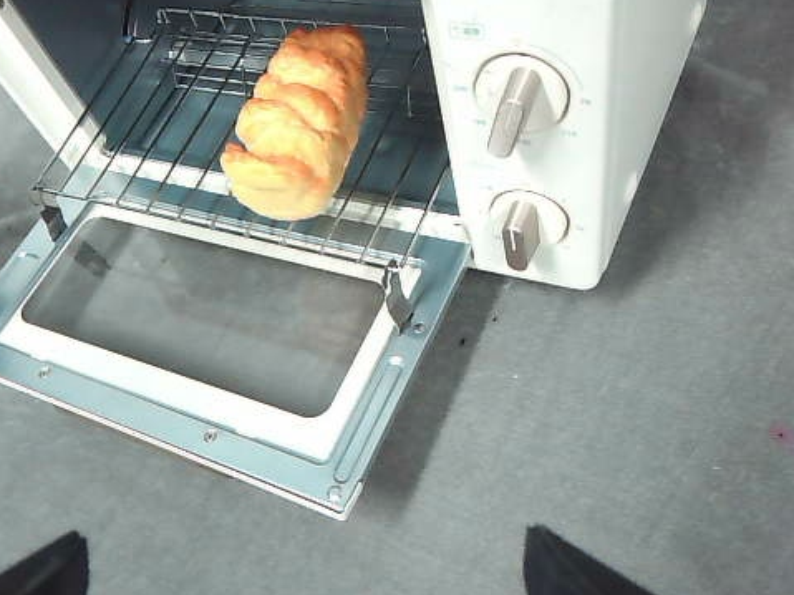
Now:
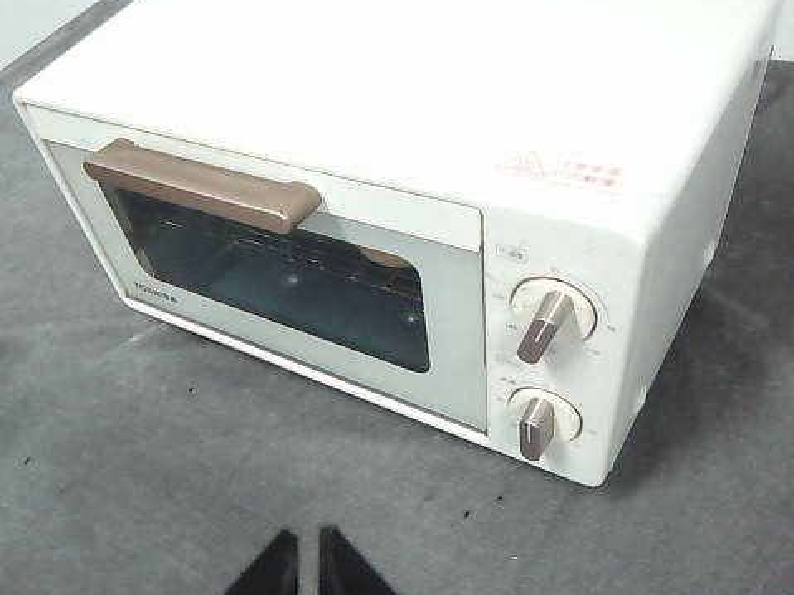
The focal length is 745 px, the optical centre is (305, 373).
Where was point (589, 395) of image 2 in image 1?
[572, 186]
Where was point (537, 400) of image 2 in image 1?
[518, 203]
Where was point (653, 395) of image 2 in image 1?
[647, 184]
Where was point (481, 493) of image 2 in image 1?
[474, 317]
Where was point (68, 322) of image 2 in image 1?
[28, 212]
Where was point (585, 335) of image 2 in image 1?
[559, 115]
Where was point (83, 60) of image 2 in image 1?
out of view
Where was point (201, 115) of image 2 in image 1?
out of view
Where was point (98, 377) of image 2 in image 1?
[68, 263]
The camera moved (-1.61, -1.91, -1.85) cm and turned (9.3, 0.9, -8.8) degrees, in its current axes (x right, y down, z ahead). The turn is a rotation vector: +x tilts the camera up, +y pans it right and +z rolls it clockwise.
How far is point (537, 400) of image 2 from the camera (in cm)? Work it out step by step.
Same point in image 1: (518, 203)
Lens distortion: small
Without the rotation = (518, 203) rotated by (-9.3, -0.9, 8.8) degrees = (515, 359)
Shift in y = 359 - 400 = -41 px
Pixels from centre = 359 - 373 = -14 px
Depth = (focal length * move down - pixels from centre * move ahead) / shift = (745 * (-1.91) - (-14) * (-1.85)) / (-41) = (-1422.95 - 25.9) / (-41) = -1448.85 / (-41) = 35.3 cm
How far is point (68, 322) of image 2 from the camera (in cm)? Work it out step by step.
Same point in image 1: (28, 212)
Lens distortion: small
Without the rotation = (28, 212) rotated by (-9.3, -0.9, 8.8) degrees = (40, 294)
Shift in x = 40 - 68 = -28 px
Pixels from centre = 40 - 305 = -265 px
Depth = (focal length * move right - pixels from centre * move ahead) / shift = (745 * (-1.61) - (-265) * (-1.85)) / (-28) = (-1199.45 - 490.25) / (-28) = -1689.7 / (-28) = 60.3 cm
